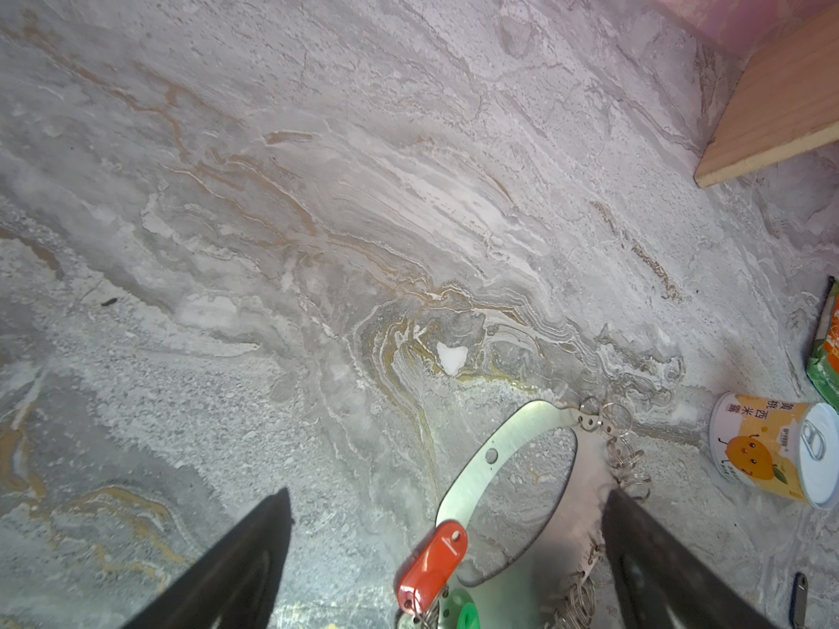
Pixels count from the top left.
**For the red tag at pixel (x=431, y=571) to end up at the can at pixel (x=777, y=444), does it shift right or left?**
Right

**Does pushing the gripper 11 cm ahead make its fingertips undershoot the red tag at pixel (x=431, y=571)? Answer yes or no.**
No

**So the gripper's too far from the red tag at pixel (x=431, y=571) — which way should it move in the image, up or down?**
Down

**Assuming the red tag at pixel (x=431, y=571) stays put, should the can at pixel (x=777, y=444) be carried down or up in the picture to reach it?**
Down

